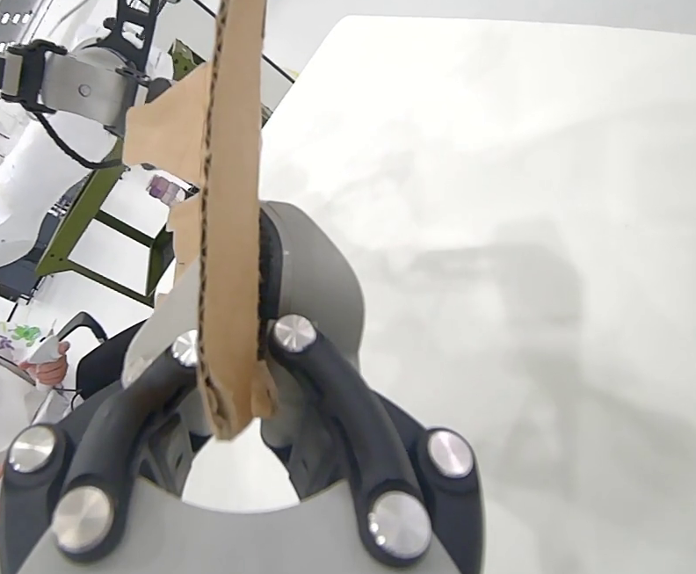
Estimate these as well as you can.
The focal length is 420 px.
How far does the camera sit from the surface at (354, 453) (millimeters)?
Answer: About 74mm
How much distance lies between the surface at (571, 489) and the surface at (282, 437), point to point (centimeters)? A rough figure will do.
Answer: About 17cm
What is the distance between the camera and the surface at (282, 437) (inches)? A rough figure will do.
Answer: About 4in
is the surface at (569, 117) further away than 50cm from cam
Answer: No
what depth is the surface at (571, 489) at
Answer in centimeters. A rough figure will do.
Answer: About 21cm
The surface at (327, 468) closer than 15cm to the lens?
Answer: Yes
